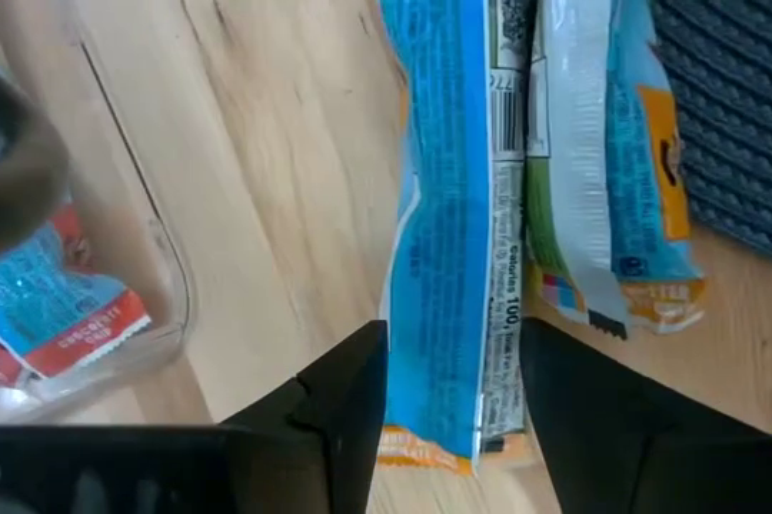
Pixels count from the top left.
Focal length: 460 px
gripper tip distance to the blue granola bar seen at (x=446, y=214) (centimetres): 3
